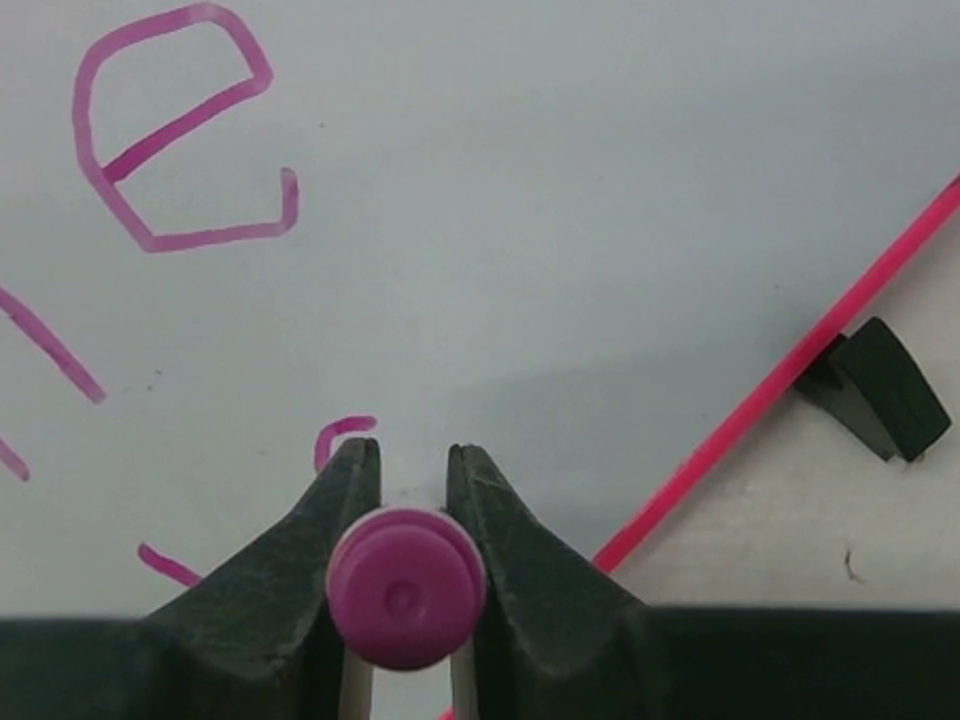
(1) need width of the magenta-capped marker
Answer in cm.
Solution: 1.4
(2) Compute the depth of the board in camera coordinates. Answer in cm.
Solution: 15.0
